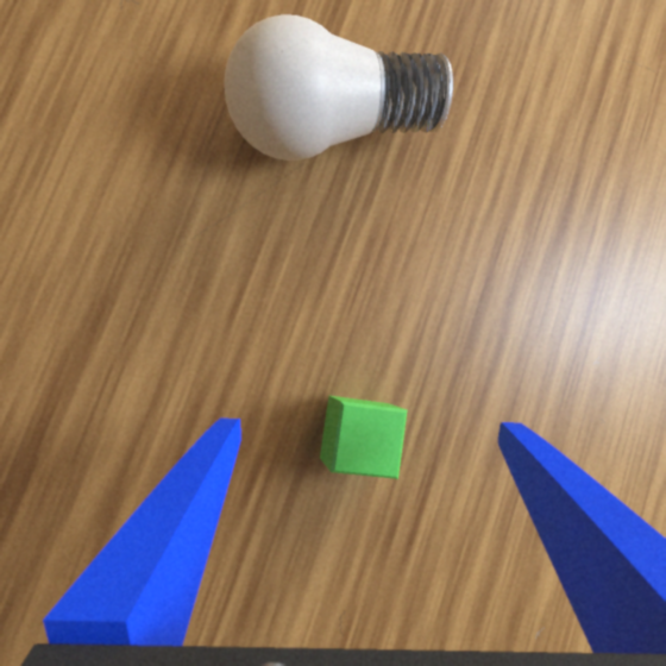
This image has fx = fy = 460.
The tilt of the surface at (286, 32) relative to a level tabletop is 20 deg.
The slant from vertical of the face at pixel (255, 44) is 54 deg.
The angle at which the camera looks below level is 78 deg.
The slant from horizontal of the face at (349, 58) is 18 deg.
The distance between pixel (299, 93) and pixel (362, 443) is 11.1 centimetres.
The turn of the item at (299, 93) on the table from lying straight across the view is 6 deg.
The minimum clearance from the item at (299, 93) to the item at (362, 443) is 8.4 centimetres.
